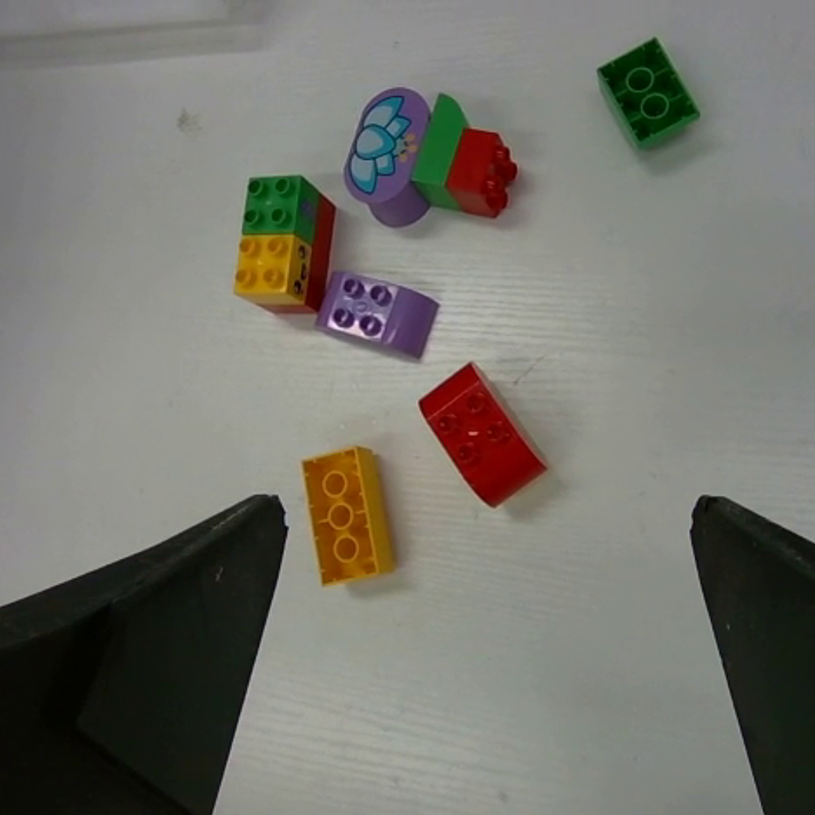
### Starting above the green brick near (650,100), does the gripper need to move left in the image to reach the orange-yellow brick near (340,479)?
yes

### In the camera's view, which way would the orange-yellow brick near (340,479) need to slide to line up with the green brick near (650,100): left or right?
right

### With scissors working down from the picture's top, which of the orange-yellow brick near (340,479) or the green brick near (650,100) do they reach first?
the green brick

